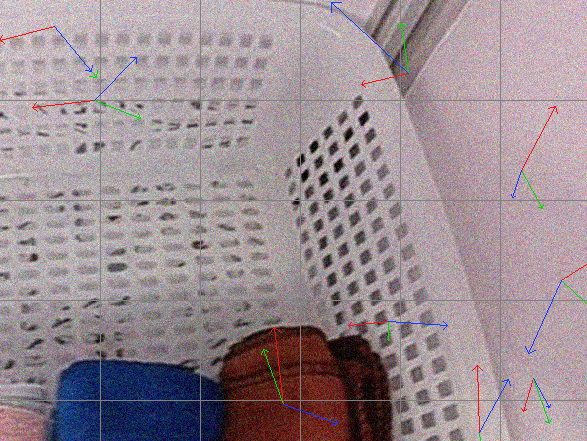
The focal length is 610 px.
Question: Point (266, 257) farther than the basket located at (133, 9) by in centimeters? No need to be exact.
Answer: About 7 cm.

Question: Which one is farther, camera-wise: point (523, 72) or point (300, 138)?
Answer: Point (300, 138).

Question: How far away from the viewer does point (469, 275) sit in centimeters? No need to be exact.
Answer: About 28 cm.

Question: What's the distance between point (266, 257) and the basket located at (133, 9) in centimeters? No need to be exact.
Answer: About 15 cm.

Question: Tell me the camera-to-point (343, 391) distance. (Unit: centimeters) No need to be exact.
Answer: About 25 cm.

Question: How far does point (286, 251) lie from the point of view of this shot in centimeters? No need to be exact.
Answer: About 35 cm.

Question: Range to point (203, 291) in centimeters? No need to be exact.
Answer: About 33 cm.

